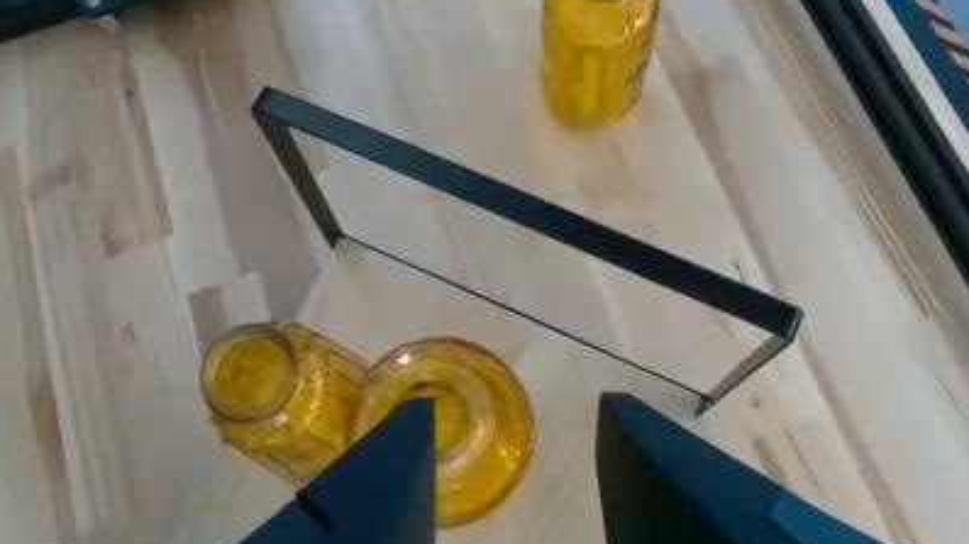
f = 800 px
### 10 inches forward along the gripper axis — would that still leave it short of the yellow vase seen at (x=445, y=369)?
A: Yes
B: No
B

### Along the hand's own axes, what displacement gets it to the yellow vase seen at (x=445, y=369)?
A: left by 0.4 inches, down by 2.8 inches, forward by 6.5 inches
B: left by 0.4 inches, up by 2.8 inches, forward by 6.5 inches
A

